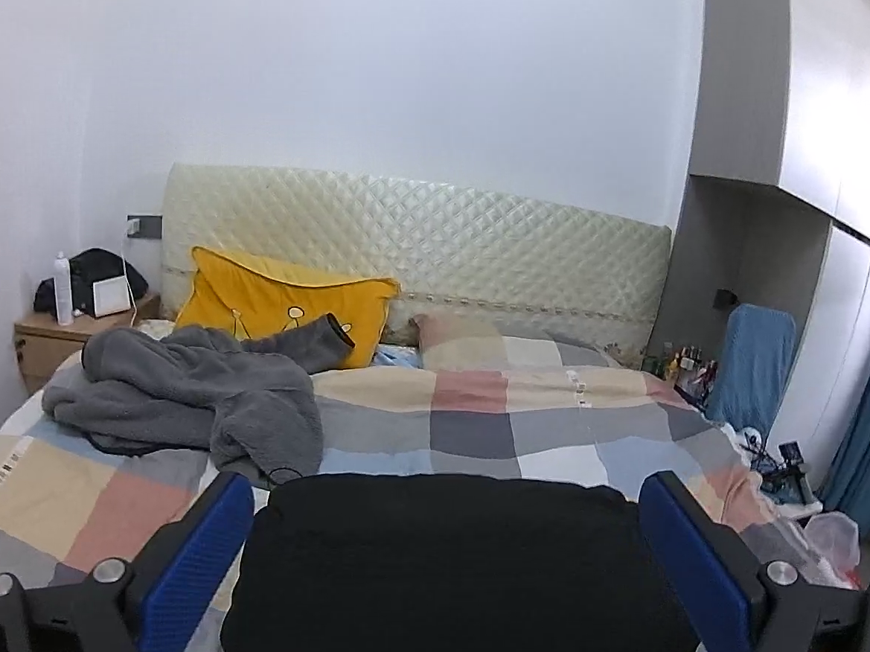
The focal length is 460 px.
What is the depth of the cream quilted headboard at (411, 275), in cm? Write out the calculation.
Physical size ≈ 50.7 cm
Endpoints: (405, 340), (421, 182)
Apparent size = √((421 - 405)² + (340 - 182)²) = 159 px
Distance = focal length × physical size / apparent size = 460 × 50.7 / 159 = 146.7 cm
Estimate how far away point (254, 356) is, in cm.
100.7
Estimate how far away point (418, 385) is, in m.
1.055
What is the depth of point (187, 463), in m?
0.702
